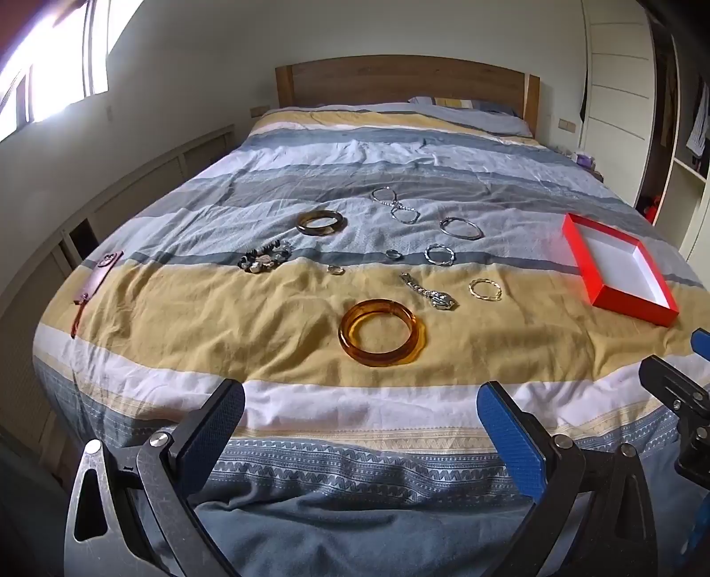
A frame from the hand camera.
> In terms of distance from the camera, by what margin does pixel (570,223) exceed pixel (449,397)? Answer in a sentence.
I'd say 15.2 centimeters.
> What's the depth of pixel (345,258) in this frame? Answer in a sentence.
It's 35.7 centimeters away.
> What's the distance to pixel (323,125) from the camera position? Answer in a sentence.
I'd estimate 121.0 centimeters.
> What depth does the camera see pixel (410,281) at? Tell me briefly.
Around 31.8 centimeters.
